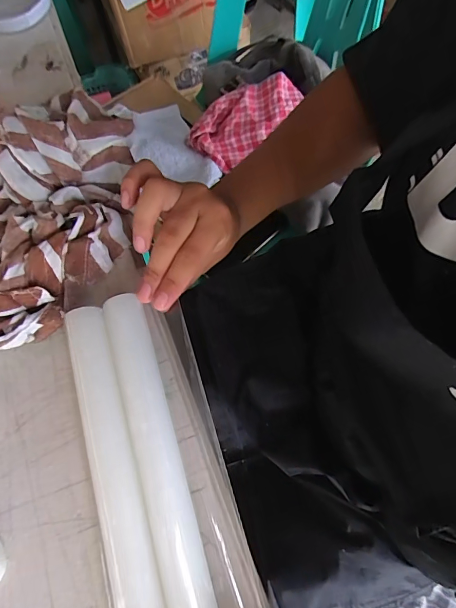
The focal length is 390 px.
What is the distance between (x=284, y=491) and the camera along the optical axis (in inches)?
16.81

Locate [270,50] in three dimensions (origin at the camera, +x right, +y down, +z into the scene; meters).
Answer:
(0.078, -0.466, 0.739)

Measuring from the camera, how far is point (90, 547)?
247 millimetres

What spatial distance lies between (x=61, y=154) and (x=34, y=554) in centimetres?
28.0

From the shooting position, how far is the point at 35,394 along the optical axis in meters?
0.281

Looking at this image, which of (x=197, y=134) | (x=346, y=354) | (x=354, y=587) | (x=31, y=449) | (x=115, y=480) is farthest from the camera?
(x=197, y=134)

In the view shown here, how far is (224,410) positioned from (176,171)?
1.189 feet

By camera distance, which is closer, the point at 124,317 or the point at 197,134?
the point at 124,317

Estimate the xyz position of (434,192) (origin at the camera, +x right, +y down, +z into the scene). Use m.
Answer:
(0.119, -0.064, 0.230)

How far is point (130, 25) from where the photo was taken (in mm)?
785

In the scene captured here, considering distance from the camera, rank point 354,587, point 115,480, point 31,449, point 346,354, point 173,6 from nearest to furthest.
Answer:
point 115,480, point 31,449, point 346,354, point 354,587, point 173,6

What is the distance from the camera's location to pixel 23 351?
0.959ft

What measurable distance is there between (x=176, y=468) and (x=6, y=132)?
0.272 meters

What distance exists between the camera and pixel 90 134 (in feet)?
0.982

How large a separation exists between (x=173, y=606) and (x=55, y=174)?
11.91 inches

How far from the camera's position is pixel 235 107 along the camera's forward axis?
0.612 m

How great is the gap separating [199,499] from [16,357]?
17.0 centimetres

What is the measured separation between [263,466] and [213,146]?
0.458 metres

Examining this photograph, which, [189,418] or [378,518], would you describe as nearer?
[189,418]

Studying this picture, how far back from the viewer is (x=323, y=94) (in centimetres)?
37.9

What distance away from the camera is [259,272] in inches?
17.83

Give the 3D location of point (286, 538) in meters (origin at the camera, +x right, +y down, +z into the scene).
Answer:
(0.059, 0.239, 0.390)

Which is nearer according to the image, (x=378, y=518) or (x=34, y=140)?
(x=34, y=140)
